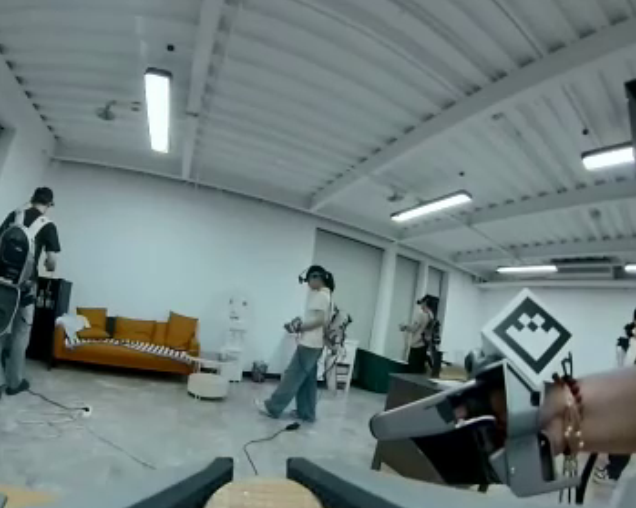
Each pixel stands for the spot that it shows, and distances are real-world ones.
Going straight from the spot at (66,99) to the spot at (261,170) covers 2.5 m.
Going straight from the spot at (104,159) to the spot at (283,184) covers 2.5 m.
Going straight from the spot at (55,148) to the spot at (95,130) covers 0.8 m.
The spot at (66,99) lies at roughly 2.1 m from the camera.
